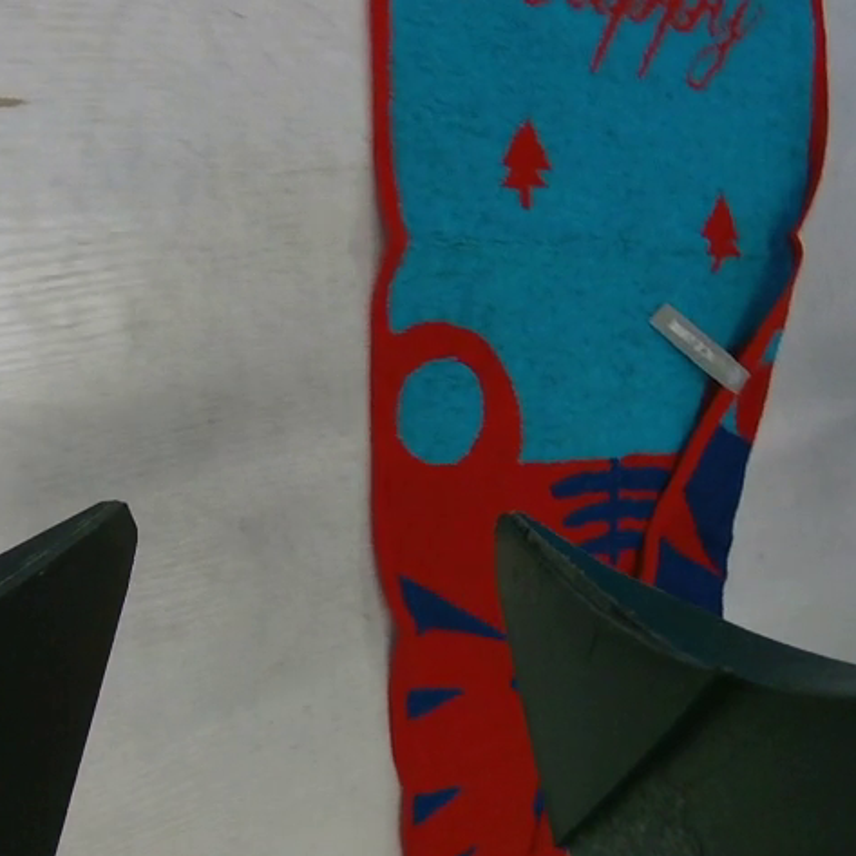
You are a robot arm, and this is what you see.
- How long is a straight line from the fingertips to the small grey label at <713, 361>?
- ~28 cm
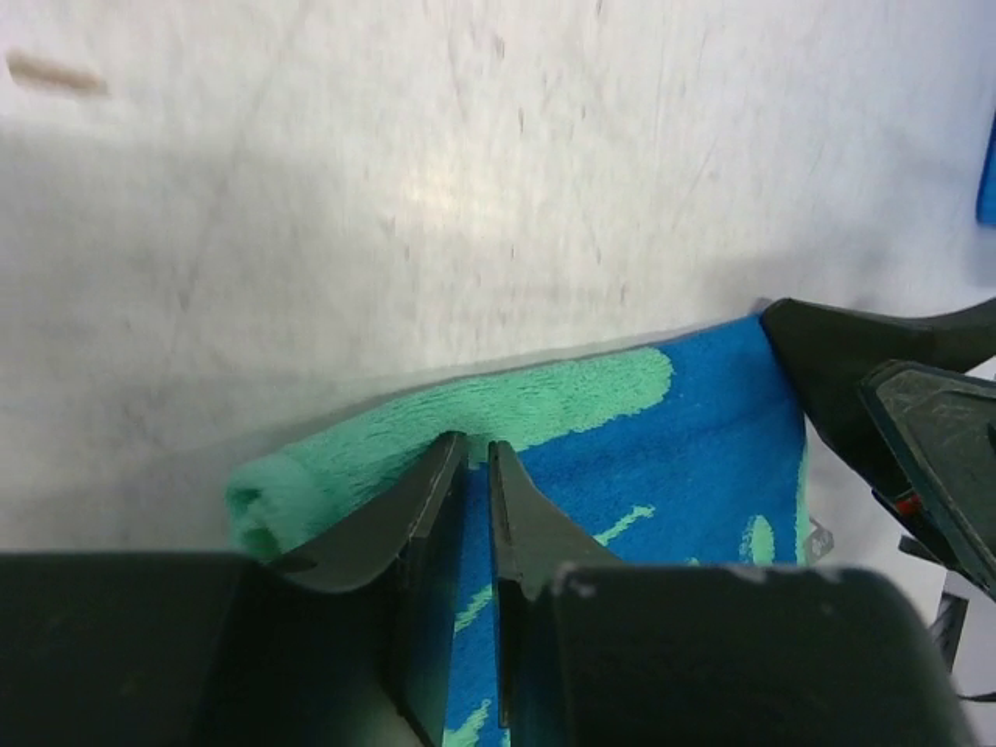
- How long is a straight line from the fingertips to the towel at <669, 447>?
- ~9 cm
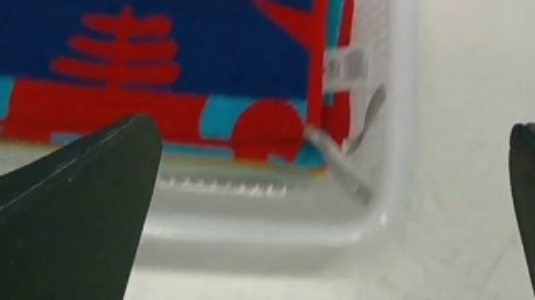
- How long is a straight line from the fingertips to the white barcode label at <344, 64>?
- ~29 cm
